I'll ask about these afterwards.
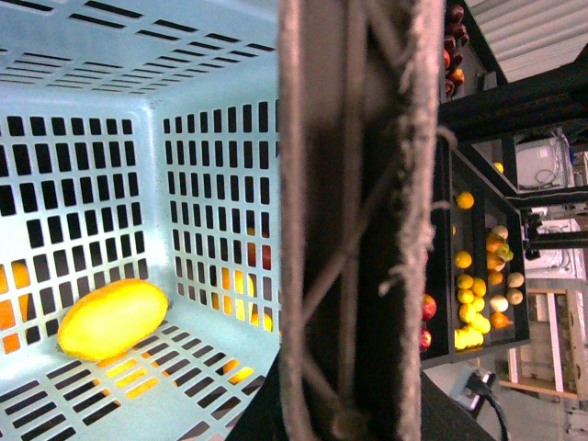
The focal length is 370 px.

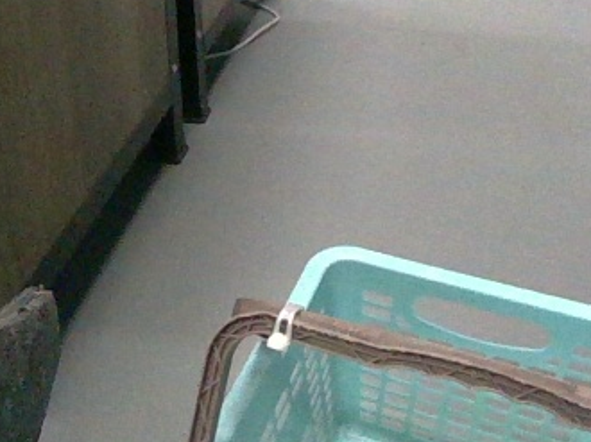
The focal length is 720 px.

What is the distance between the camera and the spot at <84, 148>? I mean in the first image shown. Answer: The spot at <84, 148> sits 29.5 cm from the camera.
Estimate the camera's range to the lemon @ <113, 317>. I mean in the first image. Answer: In camera coordinates, the lemon @ <113, 317> has a depth of 29.6 cm.
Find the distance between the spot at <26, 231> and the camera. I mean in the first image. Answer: The depth of the spot at <26, 231> is 27.3 cm.
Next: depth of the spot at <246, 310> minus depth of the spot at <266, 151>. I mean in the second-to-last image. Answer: Taking the spot at <266, 151> as the reference, the spot at <246, 310> is farther away by 4.8 cm.
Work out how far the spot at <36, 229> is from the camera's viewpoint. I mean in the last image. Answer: The spot at <36, 229> sits 66.2 cm from the camera.
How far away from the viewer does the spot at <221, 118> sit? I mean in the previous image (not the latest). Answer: The depth at the spot at <221, 118> is 28.5 cm.
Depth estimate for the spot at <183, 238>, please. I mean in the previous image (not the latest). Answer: The distance between the lens and the spot at <183, 238> is 34.9 cm.
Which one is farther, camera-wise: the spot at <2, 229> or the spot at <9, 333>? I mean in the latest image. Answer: Of the two, the spot at <2, 229> and the spot at <9, 333>, the farther is the spot at <2, 229>.
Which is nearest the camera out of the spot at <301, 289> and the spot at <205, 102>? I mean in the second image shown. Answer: When the spot at <301, 289> and the spot at <205, 102> are compared by distance to the camera, the closer is the spot at <301, 289>.
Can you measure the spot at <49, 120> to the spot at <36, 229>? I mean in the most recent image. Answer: The direct distance between the spot at <49, 120> and the spot at <36, 229> works out to 10.3 cm.
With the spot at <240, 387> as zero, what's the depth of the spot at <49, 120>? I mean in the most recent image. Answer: Along the optical axis, the spot at <49, 120> is offset behind the spot at <240, 387> by 19.4 cm.
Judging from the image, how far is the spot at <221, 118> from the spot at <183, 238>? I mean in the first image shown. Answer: The distance separating the spot at <221, 118> and the spot at <183, 238> is roughly 12.5 cm.
